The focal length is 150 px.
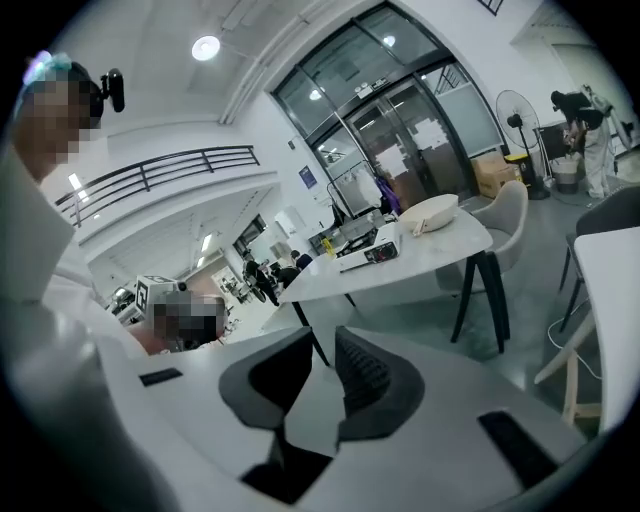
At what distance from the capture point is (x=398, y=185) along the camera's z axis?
262.2cm

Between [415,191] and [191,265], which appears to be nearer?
[415,191]

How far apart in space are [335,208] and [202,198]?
99.77 inches

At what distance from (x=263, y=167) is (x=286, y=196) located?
0.92m

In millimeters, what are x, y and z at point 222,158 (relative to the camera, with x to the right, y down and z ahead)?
(-2275, -2166, 2668)

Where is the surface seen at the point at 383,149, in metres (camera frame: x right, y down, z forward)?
(1.124, -1.999, 2.410)

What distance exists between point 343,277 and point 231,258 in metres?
5.23

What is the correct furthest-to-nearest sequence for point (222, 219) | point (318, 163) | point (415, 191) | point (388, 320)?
1. point (222, 219)
2. point (318, 163)
3. point (415, 191)
4. point (388, 320)

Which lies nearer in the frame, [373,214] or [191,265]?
[373,214]

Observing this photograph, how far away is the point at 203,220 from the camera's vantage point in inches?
128.95

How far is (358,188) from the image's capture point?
9.798 ft

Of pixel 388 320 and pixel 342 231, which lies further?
pixel 342 231

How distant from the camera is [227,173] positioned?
8.198 ft

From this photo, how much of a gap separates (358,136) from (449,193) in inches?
80.57

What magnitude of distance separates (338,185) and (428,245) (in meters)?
2.88

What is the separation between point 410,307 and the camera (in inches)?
46.18

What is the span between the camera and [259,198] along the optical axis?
13.129 feet

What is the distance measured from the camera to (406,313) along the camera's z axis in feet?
3.75

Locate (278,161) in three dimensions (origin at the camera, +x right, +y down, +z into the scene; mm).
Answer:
(-1101, -2265, 3231)

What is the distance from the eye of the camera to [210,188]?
2.25 meters

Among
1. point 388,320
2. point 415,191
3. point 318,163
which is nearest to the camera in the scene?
point 388,320

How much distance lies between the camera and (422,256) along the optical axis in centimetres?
48.9

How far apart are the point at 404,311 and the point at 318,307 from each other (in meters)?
1.24
